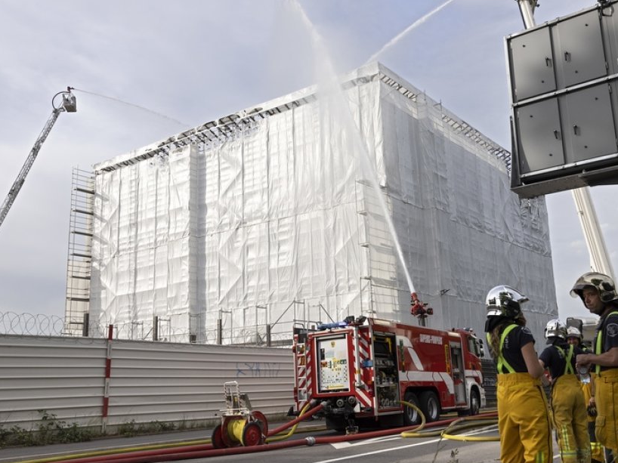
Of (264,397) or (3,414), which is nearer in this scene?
(3,414)

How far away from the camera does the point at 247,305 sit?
3131 centimetres

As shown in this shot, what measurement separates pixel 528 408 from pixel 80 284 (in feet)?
123

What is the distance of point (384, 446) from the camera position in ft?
38.0

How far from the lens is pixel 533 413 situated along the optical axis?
177 inches

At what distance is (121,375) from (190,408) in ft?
8.09

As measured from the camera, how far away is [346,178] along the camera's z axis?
29.5m

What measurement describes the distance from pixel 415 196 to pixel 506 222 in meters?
10.0

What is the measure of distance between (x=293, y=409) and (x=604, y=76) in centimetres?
1180

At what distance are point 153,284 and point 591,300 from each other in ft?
104

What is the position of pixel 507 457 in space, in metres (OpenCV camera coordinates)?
(1.40, 1.60, 4.60)

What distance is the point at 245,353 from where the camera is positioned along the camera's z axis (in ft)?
65.0

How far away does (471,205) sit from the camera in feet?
114

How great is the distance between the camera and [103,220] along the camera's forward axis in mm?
38239

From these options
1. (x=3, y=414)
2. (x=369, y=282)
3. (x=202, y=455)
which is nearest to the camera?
(x=202, y=455)

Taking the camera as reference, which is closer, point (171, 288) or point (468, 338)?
point (468, 338)

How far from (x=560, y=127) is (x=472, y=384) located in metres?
13.1

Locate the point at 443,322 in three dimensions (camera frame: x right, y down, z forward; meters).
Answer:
(6.10, 4.11, 29.53)

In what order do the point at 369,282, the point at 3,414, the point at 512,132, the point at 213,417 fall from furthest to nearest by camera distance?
the point at 369,282, the point at 213,417, the point at 3,414, the point at 512,132

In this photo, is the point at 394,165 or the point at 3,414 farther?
the point at 394,165

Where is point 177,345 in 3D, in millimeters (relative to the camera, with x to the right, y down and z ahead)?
(-3648, 3156, 17890)

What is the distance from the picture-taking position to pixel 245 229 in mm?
32549

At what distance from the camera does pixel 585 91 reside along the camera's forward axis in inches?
244
